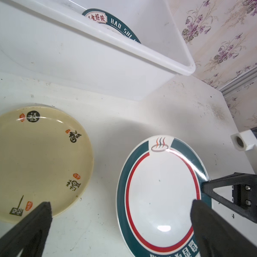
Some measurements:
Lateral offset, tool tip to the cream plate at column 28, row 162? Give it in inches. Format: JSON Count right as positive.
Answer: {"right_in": -5.2}
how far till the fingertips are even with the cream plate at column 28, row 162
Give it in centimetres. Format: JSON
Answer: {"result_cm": 9.6}
